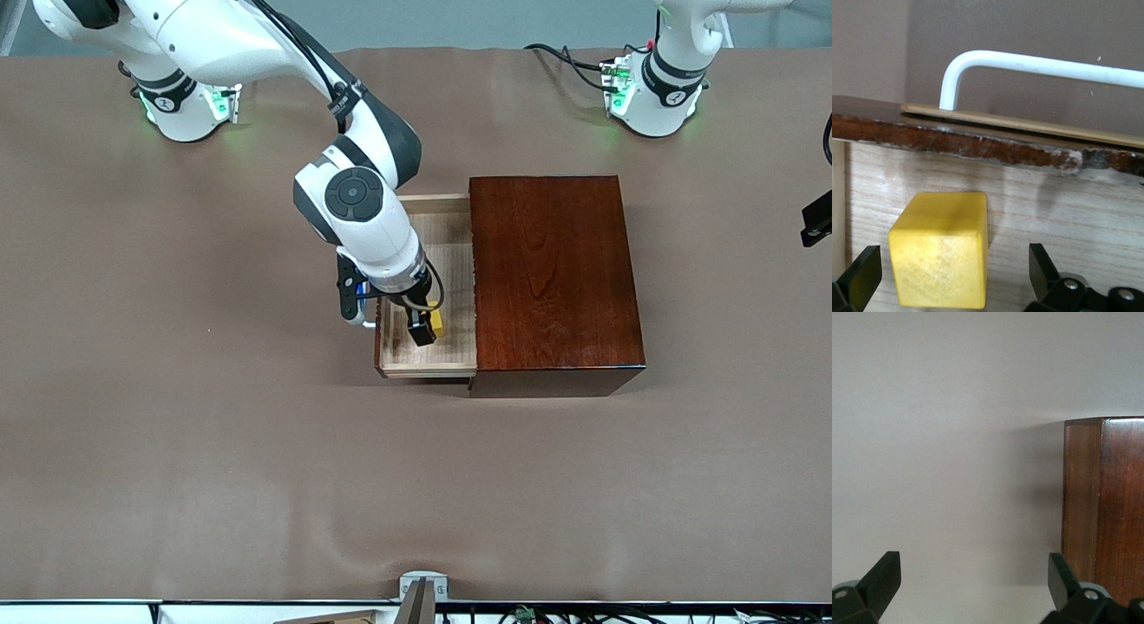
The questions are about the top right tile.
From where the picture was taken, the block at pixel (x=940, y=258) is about 13 cm away.
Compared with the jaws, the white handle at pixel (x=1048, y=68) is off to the right.
